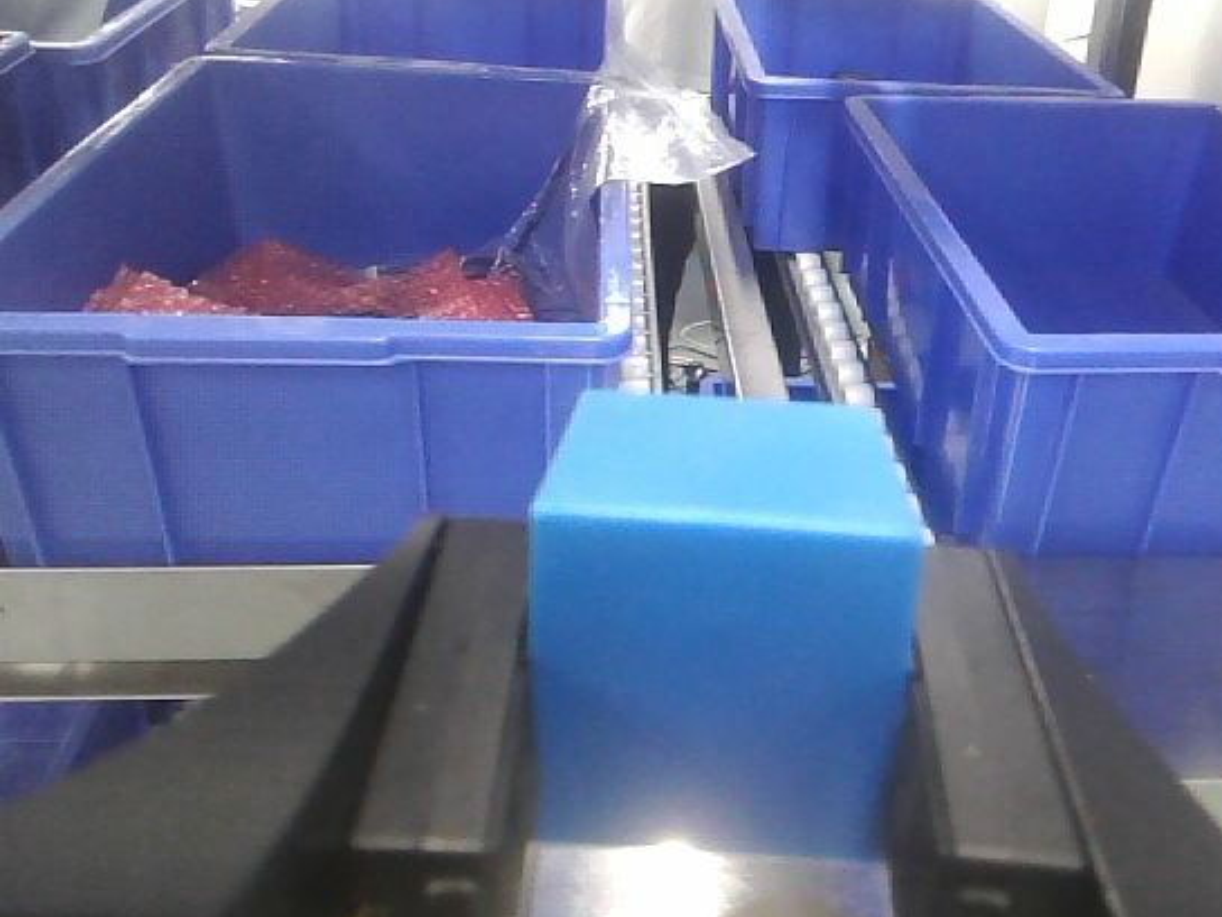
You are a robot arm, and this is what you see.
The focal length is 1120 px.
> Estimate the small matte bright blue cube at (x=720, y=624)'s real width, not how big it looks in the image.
3.2 centimetres wide.
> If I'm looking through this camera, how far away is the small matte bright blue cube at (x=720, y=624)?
9.4 centimetres.
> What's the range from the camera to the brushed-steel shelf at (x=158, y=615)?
Somewhere near 61.8 centimetres.
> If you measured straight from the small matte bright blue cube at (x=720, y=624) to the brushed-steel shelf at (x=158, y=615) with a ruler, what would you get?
About 61.0 centimetres.
